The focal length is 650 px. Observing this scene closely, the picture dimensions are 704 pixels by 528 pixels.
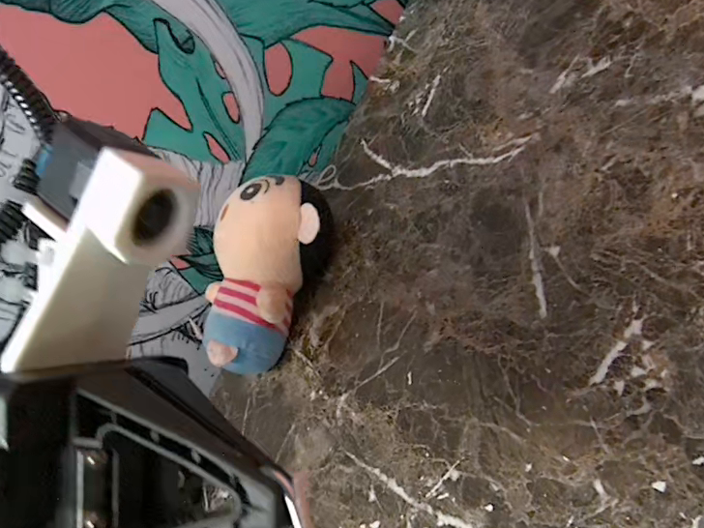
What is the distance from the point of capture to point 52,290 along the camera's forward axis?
8.61 inches

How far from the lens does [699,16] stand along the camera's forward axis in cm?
39.5

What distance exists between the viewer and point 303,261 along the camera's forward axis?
1.909ft

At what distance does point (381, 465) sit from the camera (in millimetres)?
431

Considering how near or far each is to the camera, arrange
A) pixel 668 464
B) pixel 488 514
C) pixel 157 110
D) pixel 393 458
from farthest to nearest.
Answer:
1. pixel 157 110
2. pixel 393 458
3. pixel 488 514
4. pixel 668 464

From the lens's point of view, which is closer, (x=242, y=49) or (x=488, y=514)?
(x=488, y=514)

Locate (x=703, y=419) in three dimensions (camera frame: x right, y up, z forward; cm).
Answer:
(15.6, -6.6, 28.6)

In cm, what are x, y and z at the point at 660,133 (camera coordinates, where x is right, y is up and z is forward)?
(17.2, 6.5, 37.8)

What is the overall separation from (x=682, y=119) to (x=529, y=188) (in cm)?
9.9

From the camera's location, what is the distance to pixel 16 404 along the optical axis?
198 mm

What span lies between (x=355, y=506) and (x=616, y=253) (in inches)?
8.89

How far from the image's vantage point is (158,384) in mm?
230

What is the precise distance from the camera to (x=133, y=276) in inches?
9.31

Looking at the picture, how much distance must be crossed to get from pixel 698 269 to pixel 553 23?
0.245 meters

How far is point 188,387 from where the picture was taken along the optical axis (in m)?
0.235

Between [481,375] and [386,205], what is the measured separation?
0.212m

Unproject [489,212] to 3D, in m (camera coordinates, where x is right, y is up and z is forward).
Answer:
(0.096, 0.030, 0.462)

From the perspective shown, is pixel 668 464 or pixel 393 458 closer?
pixel 668 464

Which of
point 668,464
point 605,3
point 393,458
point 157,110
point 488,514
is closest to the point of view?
point 668,464

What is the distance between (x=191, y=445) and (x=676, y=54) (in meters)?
0.348

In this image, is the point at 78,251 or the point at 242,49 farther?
the point at 242,49

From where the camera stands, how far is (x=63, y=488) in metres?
0.213

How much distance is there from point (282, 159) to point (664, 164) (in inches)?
17.87
